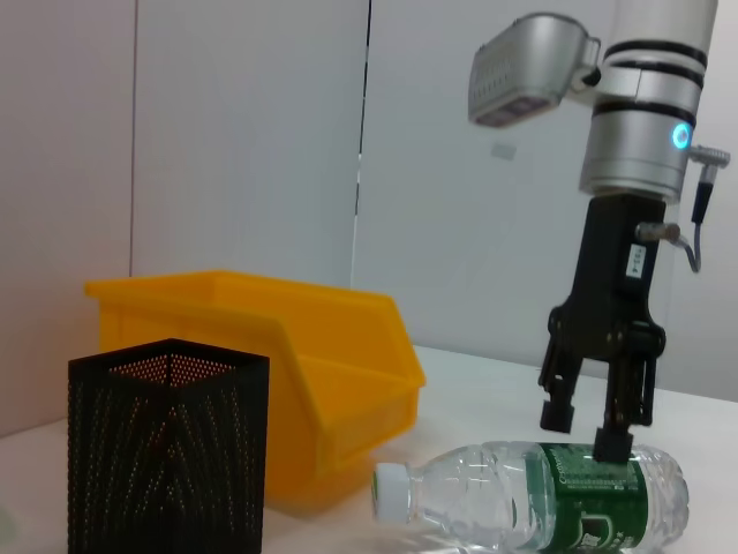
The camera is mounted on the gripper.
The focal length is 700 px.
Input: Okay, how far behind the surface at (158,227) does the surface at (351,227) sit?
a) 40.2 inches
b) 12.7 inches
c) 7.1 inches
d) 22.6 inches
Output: b) 12.7 inches
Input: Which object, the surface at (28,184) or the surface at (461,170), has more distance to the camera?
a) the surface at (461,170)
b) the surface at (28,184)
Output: a) the surface at (461,170)
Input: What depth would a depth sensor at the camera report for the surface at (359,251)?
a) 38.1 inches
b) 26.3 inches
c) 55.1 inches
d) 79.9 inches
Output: a) 38.1 inches
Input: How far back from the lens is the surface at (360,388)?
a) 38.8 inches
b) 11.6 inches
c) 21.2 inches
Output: c) 21.2 inches
